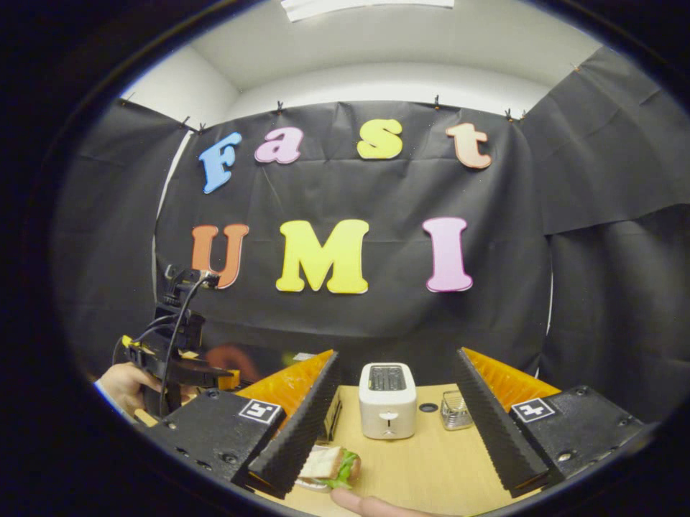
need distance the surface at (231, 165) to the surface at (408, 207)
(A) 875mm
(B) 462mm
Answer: (A)
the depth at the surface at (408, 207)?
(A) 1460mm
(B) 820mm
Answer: (B)
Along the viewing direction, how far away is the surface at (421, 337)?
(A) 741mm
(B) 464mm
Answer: (A)
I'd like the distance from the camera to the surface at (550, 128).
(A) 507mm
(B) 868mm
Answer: (A)
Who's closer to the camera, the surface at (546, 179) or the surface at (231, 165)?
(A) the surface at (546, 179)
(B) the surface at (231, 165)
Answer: (A)
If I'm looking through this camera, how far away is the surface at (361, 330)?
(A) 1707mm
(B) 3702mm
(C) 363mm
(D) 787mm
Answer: (D)
